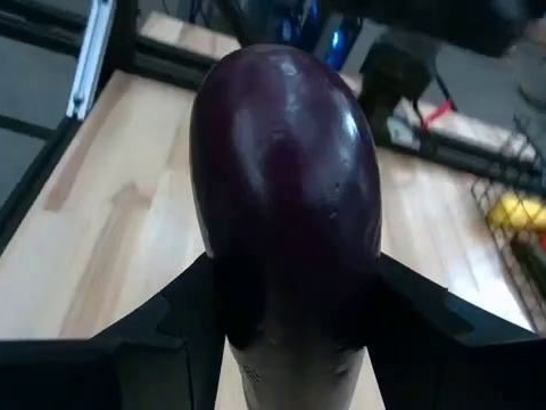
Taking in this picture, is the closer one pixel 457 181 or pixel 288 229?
pixel 288 229

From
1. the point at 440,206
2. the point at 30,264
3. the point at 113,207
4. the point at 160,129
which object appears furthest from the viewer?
the point at 440,206

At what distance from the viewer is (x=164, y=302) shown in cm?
7.1

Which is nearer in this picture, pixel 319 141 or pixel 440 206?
pixel 319 141

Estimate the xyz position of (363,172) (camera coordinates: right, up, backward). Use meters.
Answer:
(0.018, 0.006, -0.073)

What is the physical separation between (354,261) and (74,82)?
42.7 cm

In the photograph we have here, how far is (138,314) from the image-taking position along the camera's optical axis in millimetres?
66

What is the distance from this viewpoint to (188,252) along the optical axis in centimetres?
34.1

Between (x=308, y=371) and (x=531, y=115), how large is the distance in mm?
3890

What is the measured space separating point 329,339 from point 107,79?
0.473m

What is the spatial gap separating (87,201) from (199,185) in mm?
307

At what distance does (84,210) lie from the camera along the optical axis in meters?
0.332

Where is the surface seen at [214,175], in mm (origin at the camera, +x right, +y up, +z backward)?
(-11, 6, -72)

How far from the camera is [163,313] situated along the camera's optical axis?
0.066m

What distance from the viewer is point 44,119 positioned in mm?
383

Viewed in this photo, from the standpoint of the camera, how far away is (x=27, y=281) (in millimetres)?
277

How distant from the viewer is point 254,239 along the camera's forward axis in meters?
0.072

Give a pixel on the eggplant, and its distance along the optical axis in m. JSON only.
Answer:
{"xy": [287, 171], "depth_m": 0.067}
